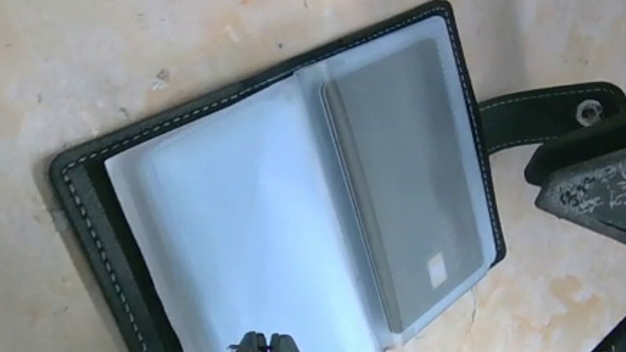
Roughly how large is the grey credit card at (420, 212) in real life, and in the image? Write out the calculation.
Real size ~ 8.5 cm
Opposite edges: (377, 60), (445, 297)
Size in the image = sqrt((445 - 377)**2 + (297 - 60)**2) = 247 px
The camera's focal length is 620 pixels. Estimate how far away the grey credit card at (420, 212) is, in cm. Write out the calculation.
Distance = focal length * real size / size in the image = 620 * 8.5 / 247 = 21.3 cm
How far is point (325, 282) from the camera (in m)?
0.19
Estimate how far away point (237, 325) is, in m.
0.18
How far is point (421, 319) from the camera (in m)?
0.22
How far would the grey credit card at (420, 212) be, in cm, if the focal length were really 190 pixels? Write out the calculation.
Distance = focal length * real size / size in the image = 190 * 8.5 / 247 = 6.5 cm
